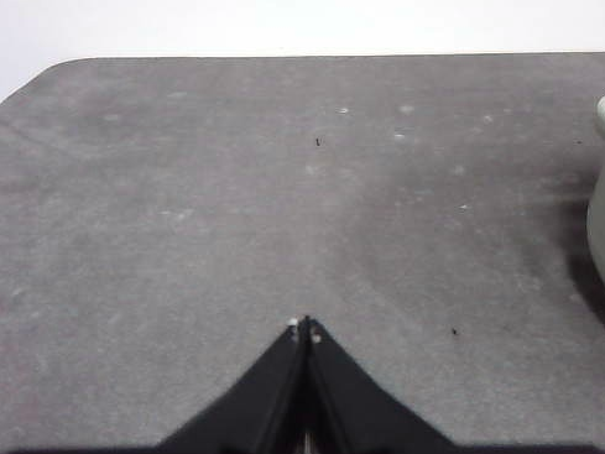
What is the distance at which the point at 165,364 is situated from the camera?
0.291 meters

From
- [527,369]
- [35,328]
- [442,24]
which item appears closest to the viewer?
[527,369]

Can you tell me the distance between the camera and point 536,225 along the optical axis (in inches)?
15.49

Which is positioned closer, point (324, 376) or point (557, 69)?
point (324, 376)

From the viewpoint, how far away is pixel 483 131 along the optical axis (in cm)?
53.0

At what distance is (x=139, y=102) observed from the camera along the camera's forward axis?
617 mm

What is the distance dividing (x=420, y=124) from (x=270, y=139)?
14.8cm

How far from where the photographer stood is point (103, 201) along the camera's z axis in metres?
0.436

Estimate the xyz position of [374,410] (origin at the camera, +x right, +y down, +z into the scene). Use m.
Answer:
(0.011, 0.029, 0.089)

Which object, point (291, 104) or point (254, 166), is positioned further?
point (291, 104)

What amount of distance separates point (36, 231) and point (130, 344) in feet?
0.487

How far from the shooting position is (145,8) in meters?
0.716

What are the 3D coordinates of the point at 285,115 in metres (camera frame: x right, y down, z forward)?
(-0.018, -0.114, 0.575)

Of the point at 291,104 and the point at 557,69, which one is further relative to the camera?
the point at 557,69

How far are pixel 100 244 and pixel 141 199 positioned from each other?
0.062m

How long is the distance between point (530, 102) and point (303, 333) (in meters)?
0.543

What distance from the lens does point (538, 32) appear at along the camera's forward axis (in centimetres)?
73.2

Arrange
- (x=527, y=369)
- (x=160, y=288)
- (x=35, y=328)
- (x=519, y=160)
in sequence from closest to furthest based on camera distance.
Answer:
(x=527, y=369) < (x=35, y=328) < (x=160, y=288) < (x=519, y=160)

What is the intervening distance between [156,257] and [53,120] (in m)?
0.290

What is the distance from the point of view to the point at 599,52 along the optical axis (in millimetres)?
723

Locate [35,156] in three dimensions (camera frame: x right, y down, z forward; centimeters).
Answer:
(-23.8, -6.3, 50.4)

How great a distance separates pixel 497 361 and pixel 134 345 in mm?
191

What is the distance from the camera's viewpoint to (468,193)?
43.3 cm
